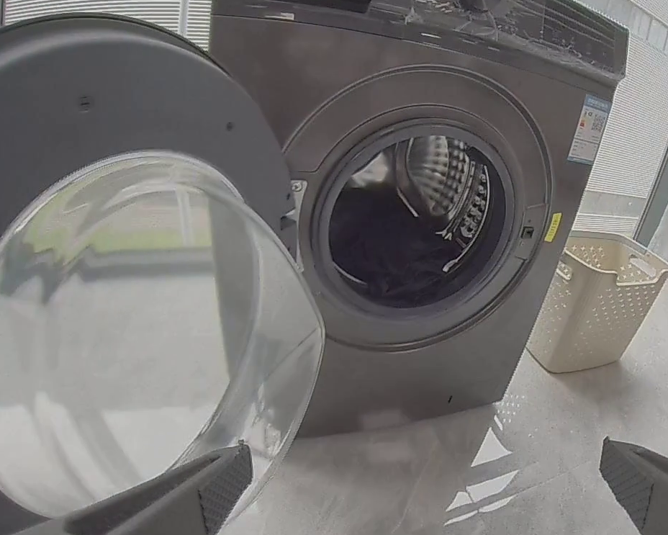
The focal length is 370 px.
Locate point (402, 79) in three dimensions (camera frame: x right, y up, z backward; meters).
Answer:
(0.075, 0.225, -0.413)

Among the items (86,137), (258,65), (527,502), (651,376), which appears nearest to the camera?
(86,137)

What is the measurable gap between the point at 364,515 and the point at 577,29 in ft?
2.782

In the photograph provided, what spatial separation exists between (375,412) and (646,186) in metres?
1.969

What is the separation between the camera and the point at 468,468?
666mm

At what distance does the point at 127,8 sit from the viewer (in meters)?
0.879

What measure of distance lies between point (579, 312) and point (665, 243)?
1360 millimetres

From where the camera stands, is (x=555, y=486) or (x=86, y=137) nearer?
(x=86, y=137)

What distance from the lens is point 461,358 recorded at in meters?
0.684

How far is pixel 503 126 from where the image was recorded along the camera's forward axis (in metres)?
0.462

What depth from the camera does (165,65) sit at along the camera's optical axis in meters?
0.218

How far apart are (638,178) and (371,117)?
6.269ft

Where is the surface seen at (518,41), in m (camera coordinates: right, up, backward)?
(0.223, 0.292, -0.390)

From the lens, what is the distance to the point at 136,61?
0.650 ft

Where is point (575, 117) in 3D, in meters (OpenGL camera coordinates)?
(0.355, 0.231, -0.462)

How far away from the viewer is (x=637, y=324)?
0.859 metres

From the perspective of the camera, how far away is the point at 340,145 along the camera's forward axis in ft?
1.470

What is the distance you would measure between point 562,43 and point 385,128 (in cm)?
27.7

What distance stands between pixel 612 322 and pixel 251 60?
1017mm

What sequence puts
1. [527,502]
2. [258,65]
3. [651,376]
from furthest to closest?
[651,376] → [527,502] → [258,65]

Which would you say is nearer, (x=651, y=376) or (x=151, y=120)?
(x=151, y=120)

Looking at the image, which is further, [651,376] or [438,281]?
[651,376]

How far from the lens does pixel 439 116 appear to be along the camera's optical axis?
44.6 centimetres
